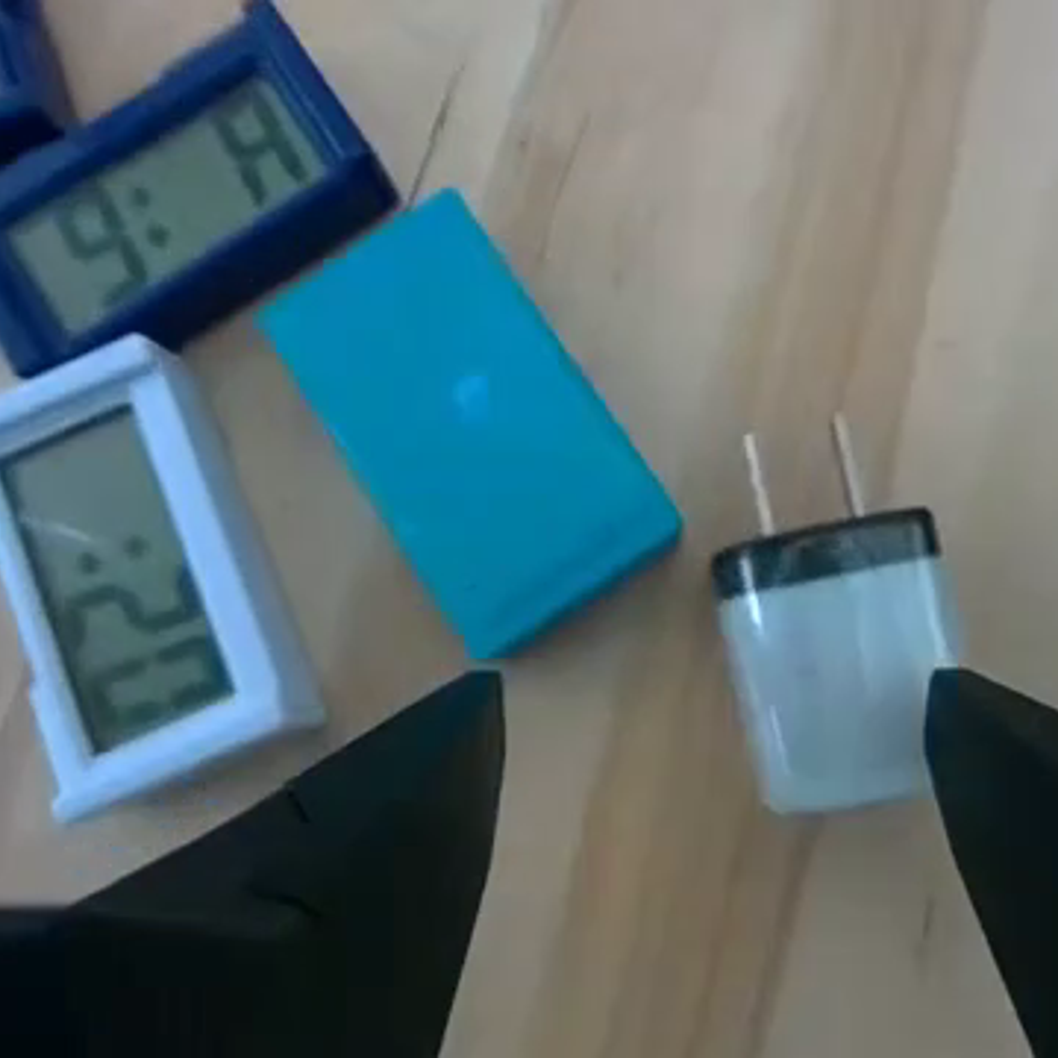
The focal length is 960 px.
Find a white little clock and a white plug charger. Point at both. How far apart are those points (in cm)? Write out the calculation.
White little clock: at (133, 574), depth: about 13.5 cm
White plug charger: at (841, 662), depth: about 11.7 cm
Gap in the image plane: about 9.8 cm
Depth gap = 13.5 - 11.7 = 1.8 cm
Straight-line distance = sqrt(gap in the image plane^2 + depth gap^2) = sqrt(9.8^2 + 1.8^2) = 10.0 cm
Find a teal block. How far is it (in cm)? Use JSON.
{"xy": [477, 418], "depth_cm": 13.4}
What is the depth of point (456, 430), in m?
0.134
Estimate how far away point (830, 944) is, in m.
0.137
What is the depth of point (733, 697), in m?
0.142
